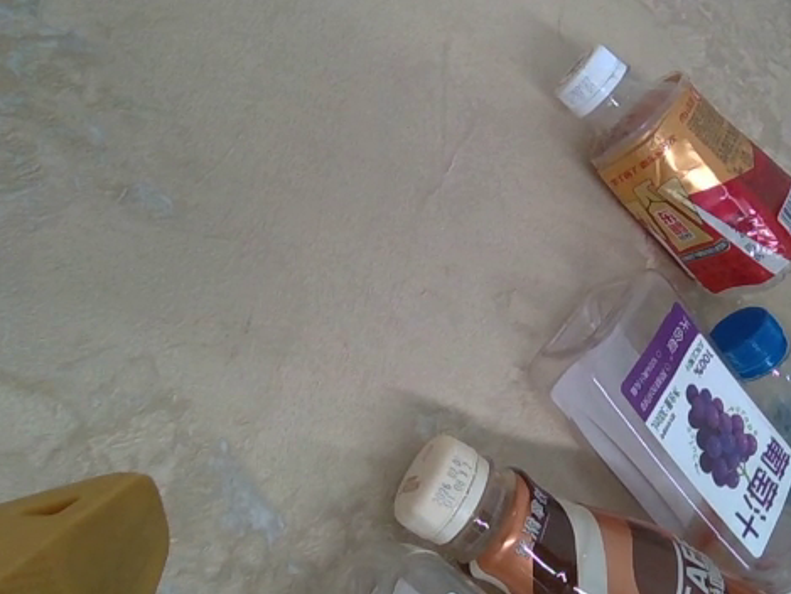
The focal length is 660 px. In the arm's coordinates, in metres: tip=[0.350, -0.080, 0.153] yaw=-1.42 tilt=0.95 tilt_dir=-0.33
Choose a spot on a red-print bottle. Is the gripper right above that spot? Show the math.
Red-print bottle: at (731, 216)
Going straight down, the gripper lands at: (243, 493)
Gap right in the picture ≈ 0.178 m
Gap up in the picture ≈ 0.115 m
Picture right, in the arm's axes = (cos(yaw), sin(yaw)) = (cos(-1.42), sin(-1.42)) = (0.150, -0.989)
Picture up, in the arm's axes = (-sin(yaw), cos(yaw)) = (0.989, 0.150)
Move = gap right * picture right + gap up * picture up = 0.178 * (0.150, -0.989) + 0.115 * (0.989, 0.150) = (0.140, -0.159) m
Goal = tip + move = (0.350, -0.080) + (0.140, -0.159) = (0.490, -0.239) m
Distance to move = sqrt(0.140^2 + (-0.159)^2) = 0.212 m
Lined up (within 0.02 m)? 0.212 >= 0.02, so no
